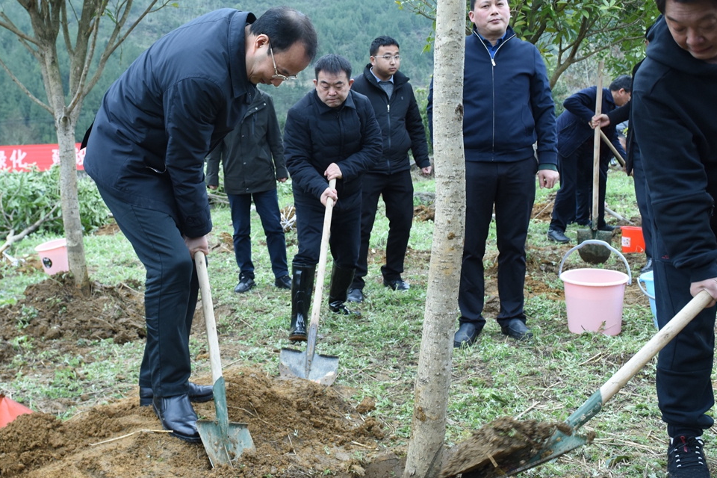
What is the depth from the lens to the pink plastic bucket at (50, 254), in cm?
597.3
